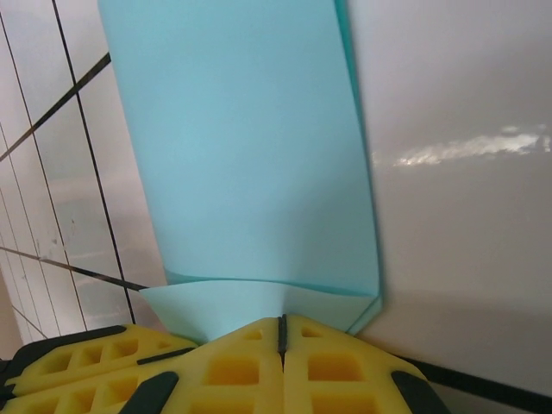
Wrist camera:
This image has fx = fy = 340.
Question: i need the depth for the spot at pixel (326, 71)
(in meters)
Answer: 0.071 m

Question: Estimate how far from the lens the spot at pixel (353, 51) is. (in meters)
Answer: 0.066 m

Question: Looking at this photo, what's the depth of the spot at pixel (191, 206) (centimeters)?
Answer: 11.7 cm

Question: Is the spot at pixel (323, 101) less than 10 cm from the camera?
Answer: yes

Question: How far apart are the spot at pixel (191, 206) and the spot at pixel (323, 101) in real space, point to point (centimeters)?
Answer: 6.3 cm

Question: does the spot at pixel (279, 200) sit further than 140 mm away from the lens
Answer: no

